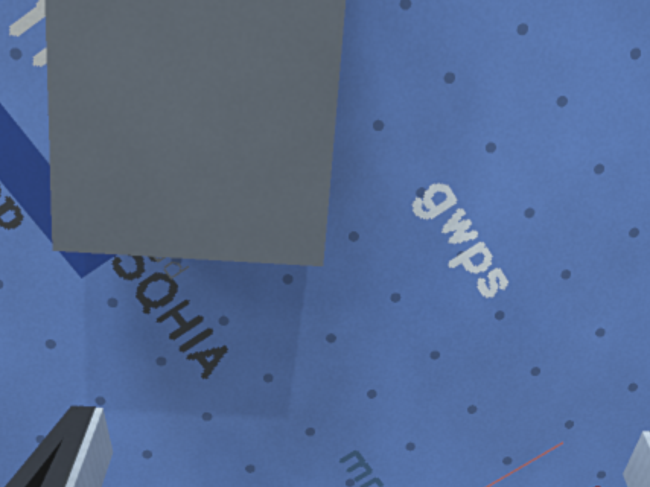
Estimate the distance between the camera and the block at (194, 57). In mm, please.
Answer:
99
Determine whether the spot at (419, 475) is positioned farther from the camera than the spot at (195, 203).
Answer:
yes
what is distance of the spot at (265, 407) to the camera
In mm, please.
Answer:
153
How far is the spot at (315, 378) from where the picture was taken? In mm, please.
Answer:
151
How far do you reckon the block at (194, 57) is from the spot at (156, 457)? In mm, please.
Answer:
97
